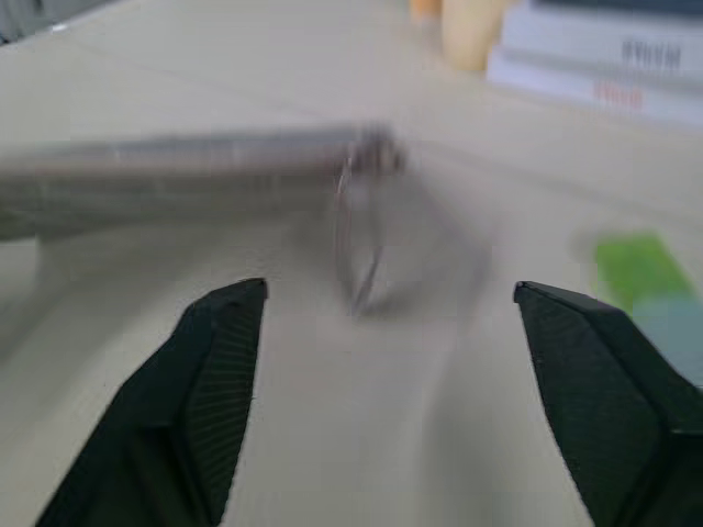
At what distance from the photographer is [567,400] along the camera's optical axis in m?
0.076

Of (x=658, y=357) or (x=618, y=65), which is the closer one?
(x=658, y=357)

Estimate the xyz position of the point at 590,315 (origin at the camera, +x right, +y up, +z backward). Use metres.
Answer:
(0.041, -0.009, -0.073)

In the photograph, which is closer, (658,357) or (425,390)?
(658,357)

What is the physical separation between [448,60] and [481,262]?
0.685 feet

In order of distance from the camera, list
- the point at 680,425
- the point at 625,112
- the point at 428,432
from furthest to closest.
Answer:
1. the point at 625,112
2. the point at 428,432
3. the point at 680,425

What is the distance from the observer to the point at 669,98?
250 mm

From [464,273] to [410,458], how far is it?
0.099 metres

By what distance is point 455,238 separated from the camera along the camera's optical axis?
0.766ft

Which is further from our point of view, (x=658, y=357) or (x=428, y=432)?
(x=428, y=432)

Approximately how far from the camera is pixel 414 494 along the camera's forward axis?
13.2 cm

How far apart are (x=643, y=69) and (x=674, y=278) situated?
0.491 ft

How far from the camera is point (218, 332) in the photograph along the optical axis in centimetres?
7.0

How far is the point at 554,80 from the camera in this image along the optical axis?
28.5 centimetres

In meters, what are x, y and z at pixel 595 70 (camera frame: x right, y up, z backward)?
(0.159, 0.123, -0.272)

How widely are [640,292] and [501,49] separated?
20.9 cm

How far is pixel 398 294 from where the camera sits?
19.9 cm

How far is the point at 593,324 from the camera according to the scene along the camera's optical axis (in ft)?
0.232

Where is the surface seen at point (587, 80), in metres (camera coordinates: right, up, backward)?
(0.153, 0.116, -0.272)

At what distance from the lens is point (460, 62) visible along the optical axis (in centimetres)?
34.3

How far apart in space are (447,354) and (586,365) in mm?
101

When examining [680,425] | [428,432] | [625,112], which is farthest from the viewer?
[625,112]

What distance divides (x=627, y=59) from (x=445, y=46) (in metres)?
0.131
